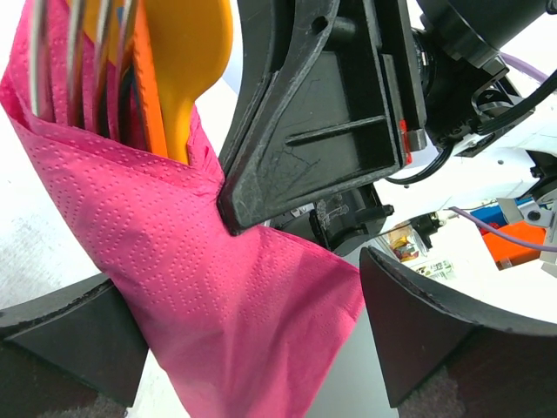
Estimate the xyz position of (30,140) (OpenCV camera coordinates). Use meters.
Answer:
(-0.053, -0.016, 0.073)

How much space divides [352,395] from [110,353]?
1.443 ft

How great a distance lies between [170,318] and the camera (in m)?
0.103

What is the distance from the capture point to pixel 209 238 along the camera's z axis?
0.101 m

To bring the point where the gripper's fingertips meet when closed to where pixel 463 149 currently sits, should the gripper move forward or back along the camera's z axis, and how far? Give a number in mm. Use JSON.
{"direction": "forward", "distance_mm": 101}

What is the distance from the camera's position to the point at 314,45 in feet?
0.402

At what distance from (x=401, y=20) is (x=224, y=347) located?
0.484ft

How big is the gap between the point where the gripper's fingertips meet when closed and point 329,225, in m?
0.265

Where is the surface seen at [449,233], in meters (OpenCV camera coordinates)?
(1.361, 0.165, 2.679)

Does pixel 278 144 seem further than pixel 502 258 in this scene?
No

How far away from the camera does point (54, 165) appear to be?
0.076 metres

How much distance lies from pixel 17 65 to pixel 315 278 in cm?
11.3

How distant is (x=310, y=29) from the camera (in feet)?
0.416

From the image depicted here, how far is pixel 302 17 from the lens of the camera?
0.131 metres

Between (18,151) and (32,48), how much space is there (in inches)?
9.08

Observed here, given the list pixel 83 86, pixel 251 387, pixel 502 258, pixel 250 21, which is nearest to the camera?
pixel 83 86

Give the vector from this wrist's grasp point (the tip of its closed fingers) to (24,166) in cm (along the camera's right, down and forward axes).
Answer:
(-18.2, -5.1, 10.1)

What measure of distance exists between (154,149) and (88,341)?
0.052m

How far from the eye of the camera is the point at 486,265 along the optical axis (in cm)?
242.2

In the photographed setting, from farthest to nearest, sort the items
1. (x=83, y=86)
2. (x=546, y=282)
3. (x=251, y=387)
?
(x=546, y=282) > (x=251, y=387) > (x=83, y=86)

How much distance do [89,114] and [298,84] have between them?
6.9cm

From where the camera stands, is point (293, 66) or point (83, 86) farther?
point (293, 66)

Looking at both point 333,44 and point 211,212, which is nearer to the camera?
point 211,212

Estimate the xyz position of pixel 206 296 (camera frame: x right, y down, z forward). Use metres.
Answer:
(-0.021, 0.025, 0.104)

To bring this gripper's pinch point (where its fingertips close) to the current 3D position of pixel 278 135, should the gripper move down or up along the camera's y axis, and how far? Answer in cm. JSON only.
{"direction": "up", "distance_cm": 4.4}

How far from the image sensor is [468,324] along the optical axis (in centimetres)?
6.7

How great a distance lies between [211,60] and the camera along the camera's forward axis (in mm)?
80
